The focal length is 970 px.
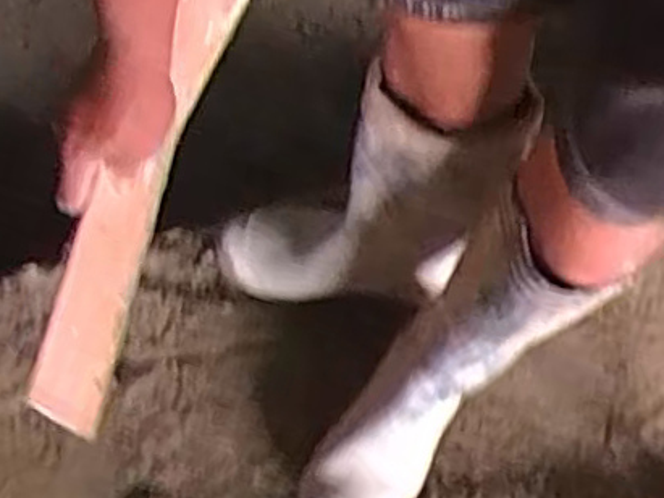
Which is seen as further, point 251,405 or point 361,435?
point 251,405

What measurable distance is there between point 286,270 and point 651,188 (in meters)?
0.486

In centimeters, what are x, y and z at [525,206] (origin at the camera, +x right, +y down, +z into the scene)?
(14.5, -3.2, 74.9)

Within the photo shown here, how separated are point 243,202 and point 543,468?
503mm

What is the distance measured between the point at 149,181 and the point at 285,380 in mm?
341

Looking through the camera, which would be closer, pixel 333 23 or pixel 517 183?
pixel 517 183

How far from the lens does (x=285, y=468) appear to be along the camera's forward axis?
3.221 feet

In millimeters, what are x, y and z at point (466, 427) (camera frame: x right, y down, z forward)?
(136, 182, 1010)

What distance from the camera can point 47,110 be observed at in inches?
52.96

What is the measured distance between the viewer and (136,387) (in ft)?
3.212

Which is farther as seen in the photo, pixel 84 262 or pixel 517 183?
pixel 517 183

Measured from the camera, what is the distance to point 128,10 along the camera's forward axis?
0.579 meters

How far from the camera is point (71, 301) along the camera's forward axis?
0.656 metres

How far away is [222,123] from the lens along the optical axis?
4.118 feet

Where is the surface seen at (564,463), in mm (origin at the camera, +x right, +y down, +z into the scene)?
(235, 218, 1016)

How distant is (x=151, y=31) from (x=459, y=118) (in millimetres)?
299

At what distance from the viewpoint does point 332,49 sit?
1.400 meters

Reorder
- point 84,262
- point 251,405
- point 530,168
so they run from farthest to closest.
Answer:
point 251,405 → point 530,168 → point 84,262

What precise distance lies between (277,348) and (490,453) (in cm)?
24.3

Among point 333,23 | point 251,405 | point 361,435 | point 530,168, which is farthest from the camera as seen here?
point 333,23

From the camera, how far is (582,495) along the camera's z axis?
0.997m

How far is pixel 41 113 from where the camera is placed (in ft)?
4.394

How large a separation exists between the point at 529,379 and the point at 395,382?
20.0 cm
